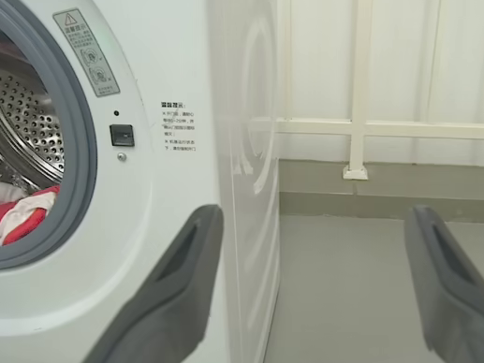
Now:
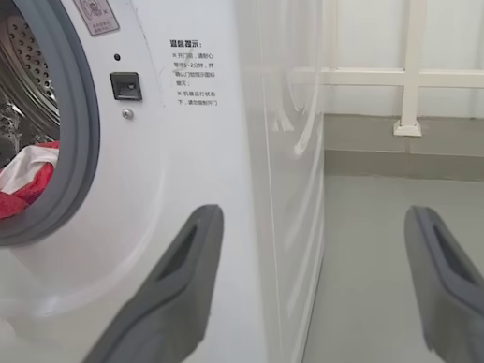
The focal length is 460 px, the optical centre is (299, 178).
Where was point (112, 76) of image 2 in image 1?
[111, 127]
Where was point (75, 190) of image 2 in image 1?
[72, 218]
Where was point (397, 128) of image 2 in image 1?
[346, 172]
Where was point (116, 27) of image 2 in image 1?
[117, 91]
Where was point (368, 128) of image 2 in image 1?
[320, 172]
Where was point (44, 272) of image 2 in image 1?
[35, 293]
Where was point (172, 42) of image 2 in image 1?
[163, 104]
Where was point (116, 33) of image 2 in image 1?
[117, 95]
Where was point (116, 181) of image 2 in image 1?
[107, 212]
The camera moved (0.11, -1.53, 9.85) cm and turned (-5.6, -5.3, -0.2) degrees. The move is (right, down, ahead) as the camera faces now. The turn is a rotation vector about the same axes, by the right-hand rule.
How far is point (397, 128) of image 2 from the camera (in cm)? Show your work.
Same point in image 1: (346, 172)
Lens distortion: small
Corrected for the turn = (346, 172) rotated by (5.6, 5.3, 0.2) degrees = (390, 127)
Shift in x = 390 - 397 = -7 px, too small to triangulate
Depth ~ 121.6 cm
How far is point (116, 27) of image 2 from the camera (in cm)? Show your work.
Same point in image 1: (117, 91)
Lens distortion: small
Corrected for the turn = (117, 91) rotated by (5.6, 5.3, 0.2) degrees = (161, 46)
Shift in x = 161 - 116 = 45 px
Pixels from centre = 161 - 299 = -138 px
Depth = (focal length * move right - pixels from centre * move ahead) / shift = (460 * 0.11 - (-138) * 9.85) / 45 = (50.6 - (-1359.3)) / 45 = 1409.9 / 45 = 31.3 cm
